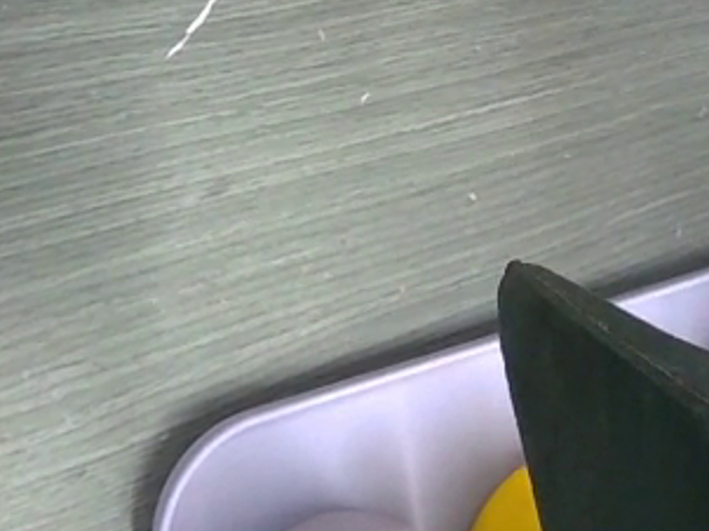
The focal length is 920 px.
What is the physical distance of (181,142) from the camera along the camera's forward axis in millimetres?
257

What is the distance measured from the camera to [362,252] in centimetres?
29.5

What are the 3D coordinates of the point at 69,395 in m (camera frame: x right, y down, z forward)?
(-0.078, 0.036, 0.249)

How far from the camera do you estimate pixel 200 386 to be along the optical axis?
271 millimetres

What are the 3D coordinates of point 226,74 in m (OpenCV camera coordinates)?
(-0.037, -0.056, 0.261)

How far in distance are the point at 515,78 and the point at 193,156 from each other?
12.2 cm

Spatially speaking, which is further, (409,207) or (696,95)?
(696,95)

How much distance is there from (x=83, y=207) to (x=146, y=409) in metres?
0.06

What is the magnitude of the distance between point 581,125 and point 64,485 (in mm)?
214

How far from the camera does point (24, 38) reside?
229 mm

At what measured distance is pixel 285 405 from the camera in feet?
0.89

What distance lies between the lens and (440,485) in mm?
320

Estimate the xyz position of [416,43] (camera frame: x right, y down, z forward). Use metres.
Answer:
(0.020, -0.072, 0.296)

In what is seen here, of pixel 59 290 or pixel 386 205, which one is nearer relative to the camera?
pixel 59 290

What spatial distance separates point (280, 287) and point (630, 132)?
0.15 metres

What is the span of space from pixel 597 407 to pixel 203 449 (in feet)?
0.53

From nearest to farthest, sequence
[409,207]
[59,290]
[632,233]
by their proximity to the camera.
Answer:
[59,290] < [409,207] < [632,233]

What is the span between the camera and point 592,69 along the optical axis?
338 millimetres

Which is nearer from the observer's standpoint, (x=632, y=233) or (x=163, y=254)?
(x=163, y=254)

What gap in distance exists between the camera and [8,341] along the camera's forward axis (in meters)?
0.24

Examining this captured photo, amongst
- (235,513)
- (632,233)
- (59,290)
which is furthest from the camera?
(632,233)

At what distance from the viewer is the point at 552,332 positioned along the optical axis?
0.13 m

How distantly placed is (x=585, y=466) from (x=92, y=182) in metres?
0.17
